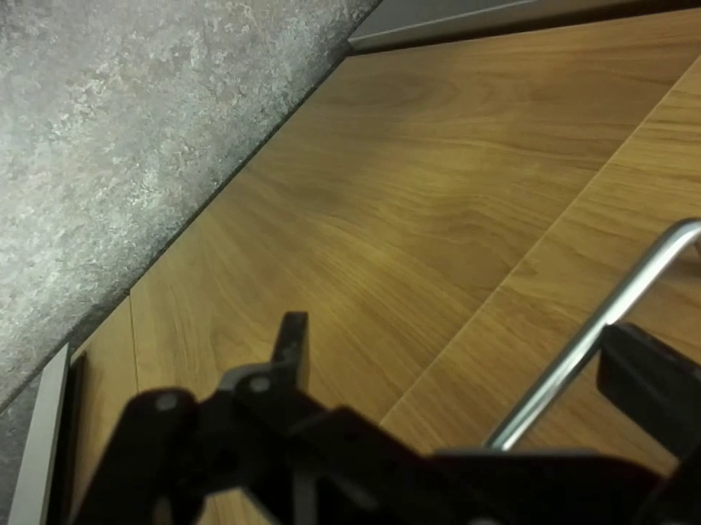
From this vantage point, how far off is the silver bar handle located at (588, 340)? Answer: about 17.0 cm
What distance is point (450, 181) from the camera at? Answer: about 37.4 cm
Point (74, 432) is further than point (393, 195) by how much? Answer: about 10.4 cm
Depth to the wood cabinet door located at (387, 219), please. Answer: about 39.6 cm
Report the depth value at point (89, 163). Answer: about 76.5 cm
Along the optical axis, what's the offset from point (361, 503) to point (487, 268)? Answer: about 21.0 cm
